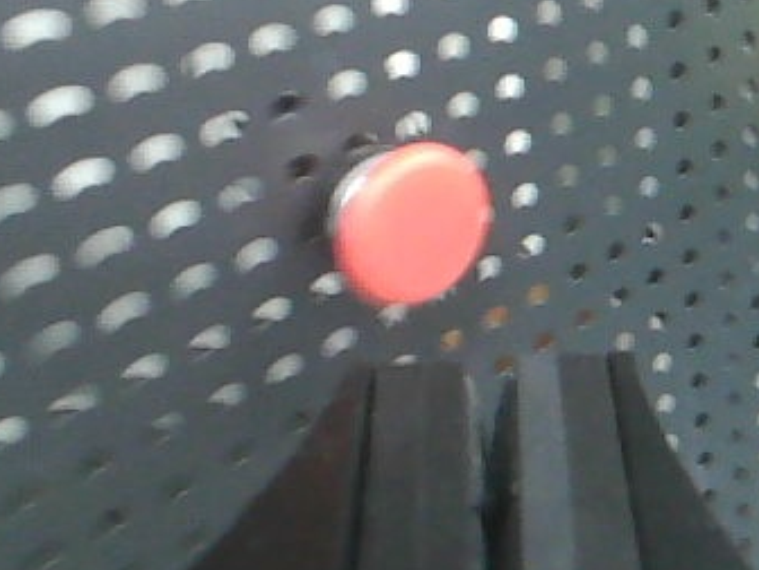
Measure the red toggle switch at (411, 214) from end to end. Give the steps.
Real size ≈ 3.7 cm
Edges: (411, 145), (411, 304)
Apparent size = 304 − 145 = 159 px
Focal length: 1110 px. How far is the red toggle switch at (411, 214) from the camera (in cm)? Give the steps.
Distance from the camera = focal length × real size / apparent size = 1110 × 3.7 / 159 = 25.8 cm
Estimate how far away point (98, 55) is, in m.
0.232
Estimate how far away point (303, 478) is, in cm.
8.8
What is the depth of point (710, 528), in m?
0.084
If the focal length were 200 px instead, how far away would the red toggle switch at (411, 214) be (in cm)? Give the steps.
Distance from the camera = focal length × real size / apparent size = 200 × 3.7 / 159 = 4.7 cm
